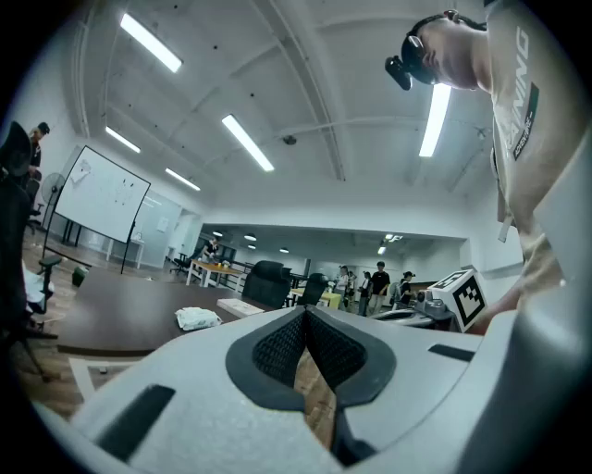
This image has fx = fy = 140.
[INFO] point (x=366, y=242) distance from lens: 17 feet
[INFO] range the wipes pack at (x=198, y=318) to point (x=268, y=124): 10 feet
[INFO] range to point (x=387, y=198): 9 feet
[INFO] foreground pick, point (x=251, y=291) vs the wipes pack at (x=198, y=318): the wipes pack at (x=198, y=318)
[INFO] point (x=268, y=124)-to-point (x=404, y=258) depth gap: 9 feet
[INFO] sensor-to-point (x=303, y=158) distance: 10 feet
